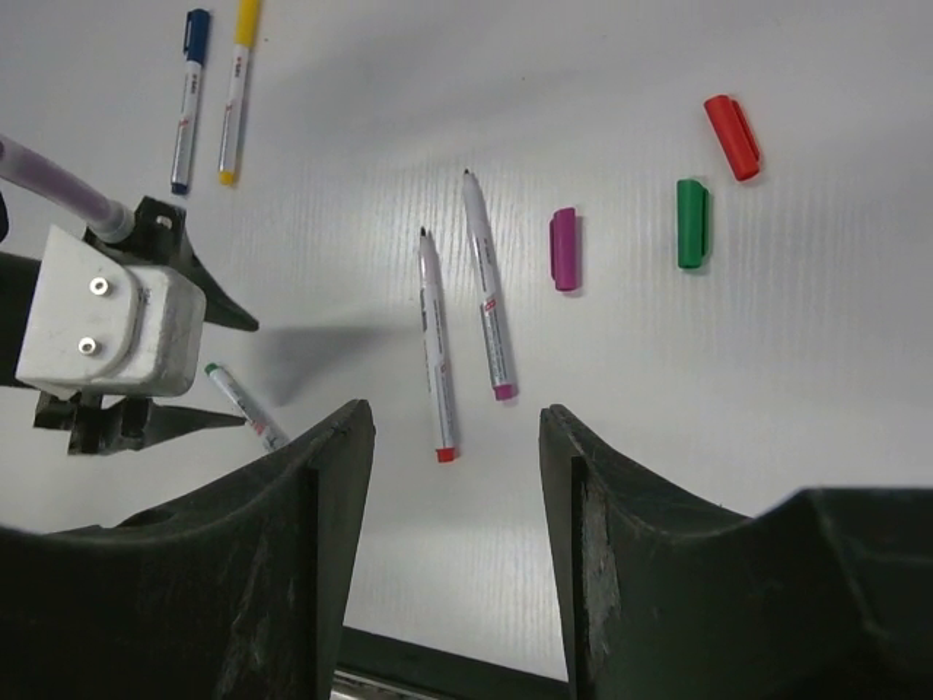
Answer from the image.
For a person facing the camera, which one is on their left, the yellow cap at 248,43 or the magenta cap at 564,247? the magenta cap
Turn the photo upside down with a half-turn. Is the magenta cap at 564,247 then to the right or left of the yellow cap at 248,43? left
